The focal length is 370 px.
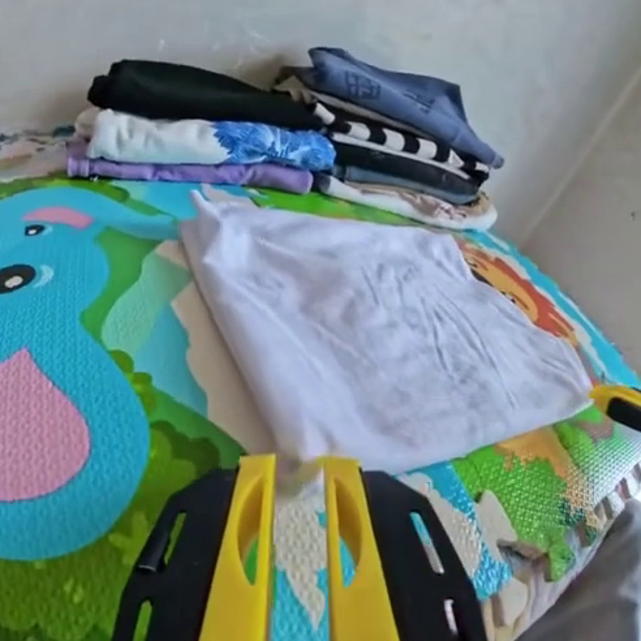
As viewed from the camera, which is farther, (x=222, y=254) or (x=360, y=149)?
(x=360, y=149)

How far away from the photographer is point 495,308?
50.5cm

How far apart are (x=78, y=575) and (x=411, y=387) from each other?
27.5 cm

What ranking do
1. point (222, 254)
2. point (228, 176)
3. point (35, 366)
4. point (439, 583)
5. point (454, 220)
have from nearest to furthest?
1. point (439, 583)
2. point (35, 366)
3. point (222, 254)
4. point (228, 176)
5. point (454, 220)

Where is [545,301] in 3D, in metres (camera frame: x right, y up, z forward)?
(0.488, 0.073, 0.741)

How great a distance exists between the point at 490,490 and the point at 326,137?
0.640m

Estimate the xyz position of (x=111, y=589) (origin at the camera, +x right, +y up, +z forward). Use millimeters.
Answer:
(-109, -126, 130)

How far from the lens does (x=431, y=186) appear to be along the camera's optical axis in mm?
797

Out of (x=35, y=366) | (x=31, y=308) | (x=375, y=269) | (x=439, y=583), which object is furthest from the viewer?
(x=375, y=269)

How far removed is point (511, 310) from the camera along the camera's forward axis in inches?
20.67

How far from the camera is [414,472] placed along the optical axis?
0.812 ft

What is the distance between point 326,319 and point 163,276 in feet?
0.545

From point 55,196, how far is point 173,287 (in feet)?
0.980

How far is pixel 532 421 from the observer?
33.1cm

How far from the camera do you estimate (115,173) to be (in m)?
0.519

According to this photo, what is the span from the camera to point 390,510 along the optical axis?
0.280 feet

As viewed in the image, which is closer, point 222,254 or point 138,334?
point 138,334

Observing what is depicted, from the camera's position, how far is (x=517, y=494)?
27.0 cm

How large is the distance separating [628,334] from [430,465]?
1.728 metres

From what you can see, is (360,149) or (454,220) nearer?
(360,149)

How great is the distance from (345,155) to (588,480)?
66.1 centimetres

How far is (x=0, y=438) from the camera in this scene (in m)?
0.169

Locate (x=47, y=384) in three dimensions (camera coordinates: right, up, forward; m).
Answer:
(-0.189, -0.030, 0.213)
